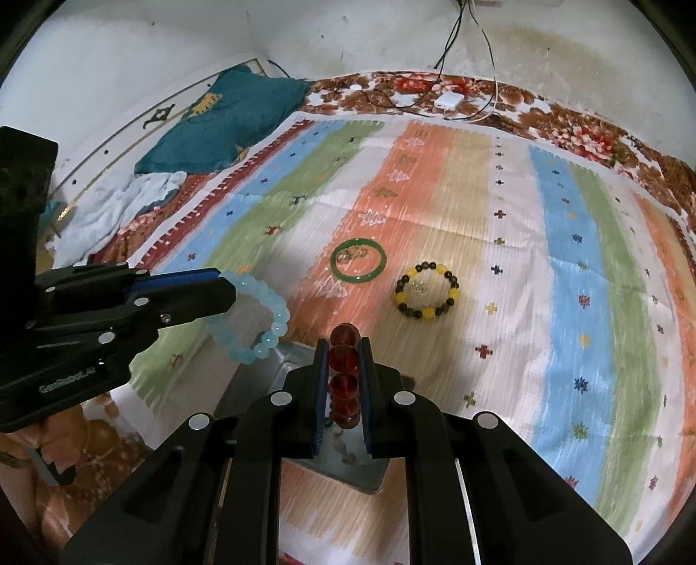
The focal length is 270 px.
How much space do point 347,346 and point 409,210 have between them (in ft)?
1.061

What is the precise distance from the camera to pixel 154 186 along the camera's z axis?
580 mm

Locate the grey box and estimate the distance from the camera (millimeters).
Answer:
(257, 383), 226 millimeters

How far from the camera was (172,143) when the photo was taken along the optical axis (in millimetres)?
613

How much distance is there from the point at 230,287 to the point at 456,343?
0.747ft

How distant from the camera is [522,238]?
324mm

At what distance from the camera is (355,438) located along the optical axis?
0.709 ft

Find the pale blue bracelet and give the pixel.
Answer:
[261,317]

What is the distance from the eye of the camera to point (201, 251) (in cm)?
41.4

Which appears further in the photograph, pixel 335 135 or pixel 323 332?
pixel 335 135

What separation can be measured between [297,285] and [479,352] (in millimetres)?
229

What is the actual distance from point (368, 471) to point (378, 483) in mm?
62

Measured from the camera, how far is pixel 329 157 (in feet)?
1.764

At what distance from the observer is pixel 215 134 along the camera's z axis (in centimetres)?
60.5

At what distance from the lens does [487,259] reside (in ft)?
1.037

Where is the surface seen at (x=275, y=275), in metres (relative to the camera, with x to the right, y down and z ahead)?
(-0.096, -0.013, 0.352)

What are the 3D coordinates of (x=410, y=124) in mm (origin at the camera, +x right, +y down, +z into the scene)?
(166, -418, 590)

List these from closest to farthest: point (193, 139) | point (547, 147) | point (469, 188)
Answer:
point (469, 188), point (547, 147), point (193, 139)

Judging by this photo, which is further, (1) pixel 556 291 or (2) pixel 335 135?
(2) pixel 335 135
